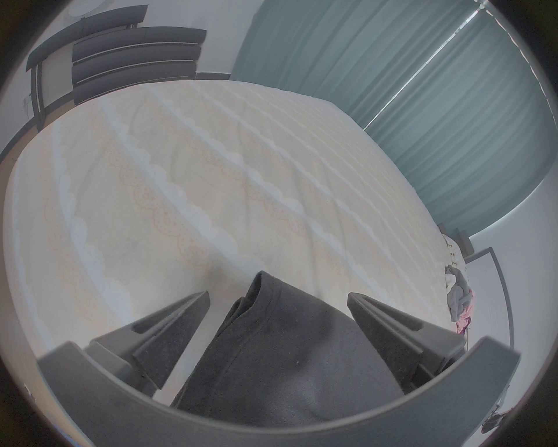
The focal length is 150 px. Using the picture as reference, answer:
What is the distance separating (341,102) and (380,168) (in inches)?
41.35

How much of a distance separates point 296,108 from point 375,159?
1.296 feet

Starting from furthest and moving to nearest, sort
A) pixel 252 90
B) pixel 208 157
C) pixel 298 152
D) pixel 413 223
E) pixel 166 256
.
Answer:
pixel 413 223 → pixel 252 90 → pixel 298 152 → pixel 208 157 → pixel 166 256

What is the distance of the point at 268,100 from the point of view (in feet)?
1.013

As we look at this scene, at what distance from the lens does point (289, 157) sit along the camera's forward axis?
210 mm

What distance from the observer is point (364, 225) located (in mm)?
219

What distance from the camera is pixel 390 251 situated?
0.226 metres

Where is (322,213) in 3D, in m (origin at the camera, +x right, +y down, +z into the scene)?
(0.053, -0.012, 0.180)

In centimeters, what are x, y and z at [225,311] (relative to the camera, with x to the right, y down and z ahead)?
(-3.4, 5.7, 8.7)

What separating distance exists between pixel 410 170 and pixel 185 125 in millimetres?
1623

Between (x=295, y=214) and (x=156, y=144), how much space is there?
165 mm

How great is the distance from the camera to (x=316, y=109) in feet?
1.642

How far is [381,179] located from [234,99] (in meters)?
0.462

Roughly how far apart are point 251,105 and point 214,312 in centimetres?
33.8

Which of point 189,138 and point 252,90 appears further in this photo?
point 252,90

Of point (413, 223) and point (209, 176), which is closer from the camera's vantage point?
point (209, 176)

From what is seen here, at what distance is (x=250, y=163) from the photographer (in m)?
0.165

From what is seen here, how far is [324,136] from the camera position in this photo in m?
0.339

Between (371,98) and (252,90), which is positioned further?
(371,98)

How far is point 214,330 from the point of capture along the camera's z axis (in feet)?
0.254

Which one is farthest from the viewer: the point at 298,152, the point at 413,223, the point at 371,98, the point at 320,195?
the point at 371,98

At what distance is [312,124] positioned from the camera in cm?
35.5

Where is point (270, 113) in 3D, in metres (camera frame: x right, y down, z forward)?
(-0.017, -0.226, 0.269)
